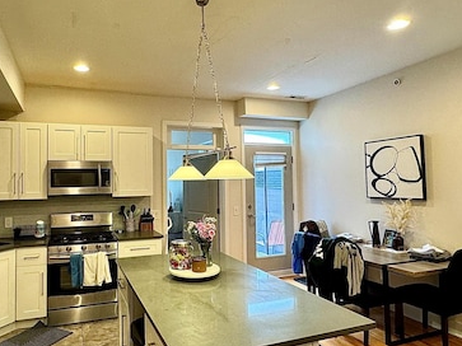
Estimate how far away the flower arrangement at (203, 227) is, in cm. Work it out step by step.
Opposite edges: (185, 229), (216, 229)
True span ≈ 21.4 cm
Span in the image = 216 − 185 = 31 px
Focal length ≈ 350 px
Depth = focal length × true span ÷ span in the image = 350 × 21.4 ÷ 31 = 241.6 cm
